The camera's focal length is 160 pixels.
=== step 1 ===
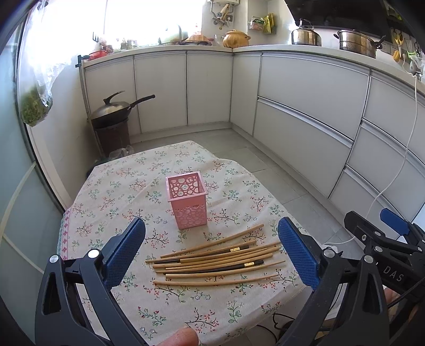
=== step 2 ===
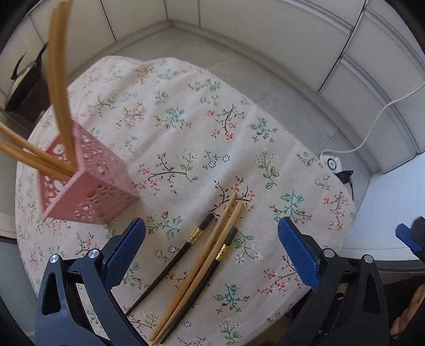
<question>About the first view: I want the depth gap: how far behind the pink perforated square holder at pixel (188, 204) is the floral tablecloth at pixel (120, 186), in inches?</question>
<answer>around 5.5 inches</answer>
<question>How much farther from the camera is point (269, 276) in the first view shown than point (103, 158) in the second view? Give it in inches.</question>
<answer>4.7 inches</answer>
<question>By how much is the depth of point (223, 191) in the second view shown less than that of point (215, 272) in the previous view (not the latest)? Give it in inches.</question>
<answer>3.4 inches</answer>
